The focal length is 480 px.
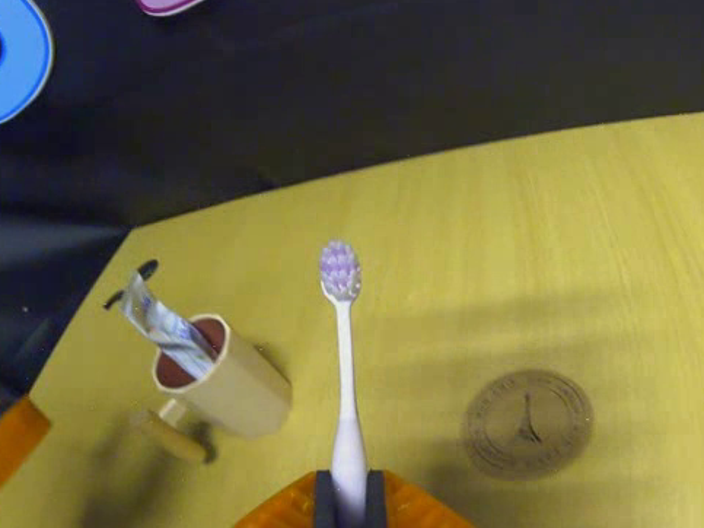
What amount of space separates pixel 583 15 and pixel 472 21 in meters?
0.114

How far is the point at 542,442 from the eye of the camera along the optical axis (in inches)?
10.38

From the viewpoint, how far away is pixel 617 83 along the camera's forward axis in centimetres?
41.9

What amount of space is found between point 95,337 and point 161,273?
0.450ft

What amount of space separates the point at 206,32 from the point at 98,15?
12.2cm

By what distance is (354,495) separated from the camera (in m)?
0.122

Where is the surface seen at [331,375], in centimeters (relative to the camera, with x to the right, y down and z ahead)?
(-1.6, 10.5, 38.0)

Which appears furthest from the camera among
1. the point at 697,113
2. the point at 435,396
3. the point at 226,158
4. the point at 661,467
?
the point at 226,158

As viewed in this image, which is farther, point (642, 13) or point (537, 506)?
point (642, 13)

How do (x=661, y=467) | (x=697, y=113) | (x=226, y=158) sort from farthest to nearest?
(x=226, y=158) > (x=697, y=113) > (x=661, y=467)

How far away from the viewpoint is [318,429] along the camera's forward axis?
34.3 centimetres

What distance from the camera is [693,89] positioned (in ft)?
1.291

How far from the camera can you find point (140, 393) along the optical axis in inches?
18.47

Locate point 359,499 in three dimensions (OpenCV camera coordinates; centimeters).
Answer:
(0.3, 7.7, 12.1)

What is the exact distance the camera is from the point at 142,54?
0.420 m

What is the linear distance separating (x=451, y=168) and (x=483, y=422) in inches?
13.41

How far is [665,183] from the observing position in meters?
0.375

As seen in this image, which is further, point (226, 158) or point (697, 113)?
point (226, 158)

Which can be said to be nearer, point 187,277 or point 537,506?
point 537,506

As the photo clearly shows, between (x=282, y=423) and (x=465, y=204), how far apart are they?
298 mm

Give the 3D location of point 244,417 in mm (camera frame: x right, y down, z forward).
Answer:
(-81, 132, 332)

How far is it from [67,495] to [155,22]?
1.877ft

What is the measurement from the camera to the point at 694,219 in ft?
1.084
